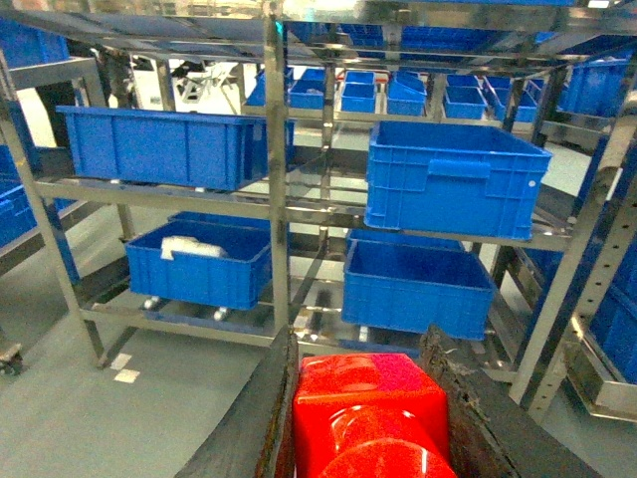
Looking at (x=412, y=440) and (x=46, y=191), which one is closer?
(x=412, y=440)

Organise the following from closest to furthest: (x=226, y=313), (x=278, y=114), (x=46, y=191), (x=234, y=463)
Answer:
(x=234, y=463), (x=278, y=114), (x=46, y=191), (x=226, y=313)

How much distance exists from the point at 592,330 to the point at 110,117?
1359 millimetres

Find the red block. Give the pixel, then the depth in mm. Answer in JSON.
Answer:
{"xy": [367, 414], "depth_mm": 77}

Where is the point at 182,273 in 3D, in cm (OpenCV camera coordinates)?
(-42.4, 7.2, 121.1)

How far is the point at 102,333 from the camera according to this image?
4.895 feet

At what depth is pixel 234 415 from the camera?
0.229ft

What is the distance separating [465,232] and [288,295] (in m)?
0.484

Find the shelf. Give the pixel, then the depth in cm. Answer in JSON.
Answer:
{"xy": [277, 198], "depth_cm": 89.5}

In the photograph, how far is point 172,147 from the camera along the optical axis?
0.959 metres

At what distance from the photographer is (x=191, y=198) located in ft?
3.066

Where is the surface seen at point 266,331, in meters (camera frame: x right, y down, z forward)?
(-0.163, 0.233, 1.149)

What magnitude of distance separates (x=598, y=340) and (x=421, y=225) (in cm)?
67.5

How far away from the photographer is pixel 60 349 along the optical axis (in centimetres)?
142.5

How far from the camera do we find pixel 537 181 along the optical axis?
28.07 inches

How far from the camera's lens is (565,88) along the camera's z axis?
131.4 cm

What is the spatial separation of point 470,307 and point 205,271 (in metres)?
0.766

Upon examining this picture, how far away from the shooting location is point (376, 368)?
0.278 ft

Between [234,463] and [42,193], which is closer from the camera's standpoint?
[234,463]
